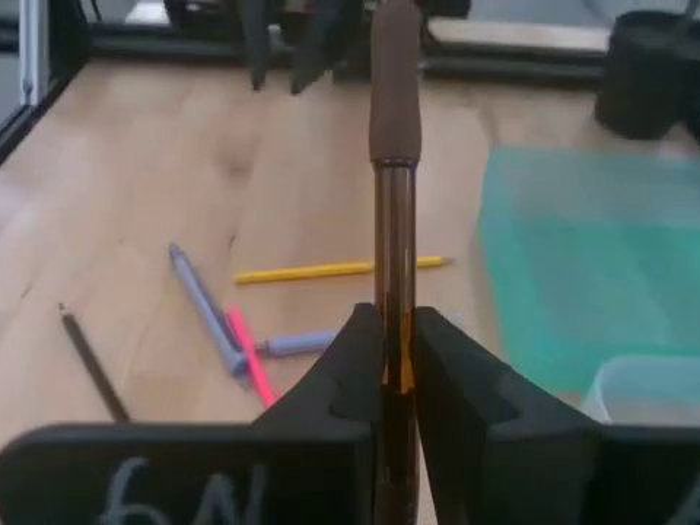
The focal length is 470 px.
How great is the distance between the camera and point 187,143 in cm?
47.8

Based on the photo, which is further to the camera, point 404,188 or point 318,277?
point 318,277

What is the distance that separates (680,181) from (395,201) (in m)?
0.41

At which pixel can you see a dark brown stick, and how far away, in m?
[394, 146], 0.102 m

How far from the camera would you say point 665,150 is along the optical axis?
20.36 inches

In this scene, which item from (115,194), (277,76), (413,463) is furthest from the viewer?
(277,76)

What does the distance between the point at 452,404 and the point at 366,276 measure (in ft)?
0.99

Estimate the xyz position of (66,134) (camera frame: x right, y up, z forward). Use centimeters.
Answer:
(-28.9, 13.0, 47.7)

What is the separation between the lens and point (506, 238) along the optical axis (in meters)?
0.40

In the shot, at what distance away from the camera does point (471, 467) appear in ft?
0.21

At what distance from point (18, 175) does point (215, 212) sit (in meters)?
0.19

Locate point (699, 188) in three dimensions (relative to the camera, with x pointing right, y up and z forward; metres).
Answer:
(0.300, 0.063, 0.408)

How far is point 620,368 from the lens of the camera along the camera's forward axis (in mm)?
240

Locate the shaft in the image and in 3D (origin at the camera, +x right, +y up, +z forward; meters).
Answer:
[394,315], at (0.009, -0.011, 0.100)

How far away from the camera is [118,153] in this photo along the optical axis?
1.512ft

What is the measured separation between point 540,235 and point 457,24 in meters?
0.43

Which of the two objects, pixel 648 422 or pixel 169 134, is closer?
pixel 648 422

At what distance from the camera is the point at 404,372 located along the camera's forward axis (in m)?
0.09

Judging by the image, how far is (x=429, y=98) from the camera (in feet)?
1.85
